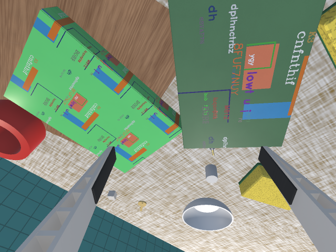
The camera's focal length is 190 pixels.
[request] how far the bowl at <207, 214> from the book at <88, 93>
Use mm.
[reply] 412
[request] Note to self: check how much farther the key at <141, 204> is from the camera than the book at <88, 93>. Use mm.
[reply] 223
[request] What's the z-distance of the bowl at <207, 214> from the camera (mm)?
[reply] 489
[request] Which one is closer up, the cube at <111, 195> or the cap at <211, 173>?
[reply] cap
[request] The sponge at <262, 188> — depth (mm)?
[reply] 363
